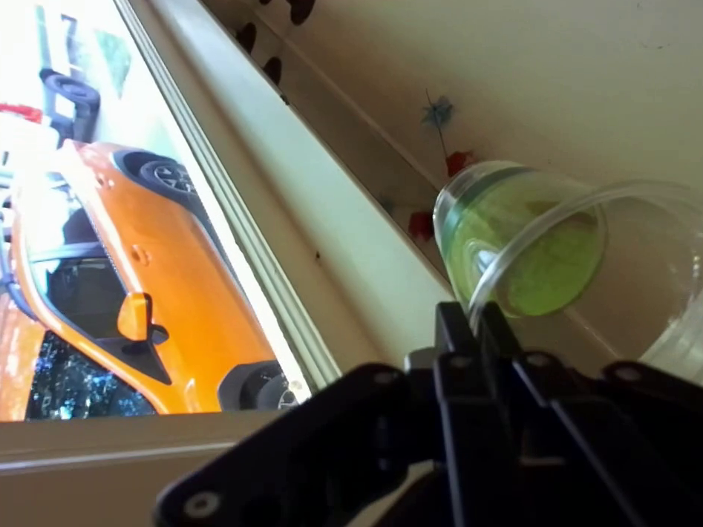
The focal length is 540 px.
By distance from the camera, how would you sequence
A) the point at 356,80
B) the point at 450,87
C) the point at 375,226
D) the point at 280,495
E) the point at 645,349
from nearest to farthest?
the point at 280,495 → the point at 375,226 → the point at 645,349 → the point at 450,87 → the point at 356,80

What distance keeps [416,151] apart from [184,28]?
44.0 cm

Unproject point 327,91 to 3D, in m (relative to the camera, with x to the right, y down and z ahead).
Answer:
(-0.049, -0.349, 1.110)

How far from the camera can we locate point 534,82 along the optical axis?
0.72 metres

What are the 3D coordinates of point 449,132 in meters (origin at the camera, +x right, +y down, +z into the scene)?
(0.150, -0.200, 0.828)

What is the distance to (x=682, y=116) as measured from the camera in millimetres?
561

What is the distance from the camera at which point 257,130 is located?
26.18 inches

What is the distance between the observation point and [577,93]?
26.08 inches

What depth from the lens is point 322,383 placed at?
409 mm

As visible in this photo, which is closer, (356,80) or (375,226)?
(375,226)

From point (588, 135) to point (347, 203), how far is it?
1.096 ft

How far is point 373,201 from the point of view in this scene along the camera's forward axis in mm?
481

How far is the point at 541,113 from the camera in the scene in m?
0.70

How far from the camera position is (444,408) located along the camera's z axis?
0.10 m

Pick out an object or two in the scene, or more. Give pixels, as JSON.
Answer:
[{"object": "window ledge", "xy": [339, 211]}, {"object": "clear plastic cup", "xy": [637, 191]}, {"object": "green ball", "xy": [554, 267]}]

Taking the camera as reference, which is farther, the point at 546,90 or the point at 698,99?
the point at 546,90

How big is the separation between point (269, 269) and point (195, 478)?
0.41 m

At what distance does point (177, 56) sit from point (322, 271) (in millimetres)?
543
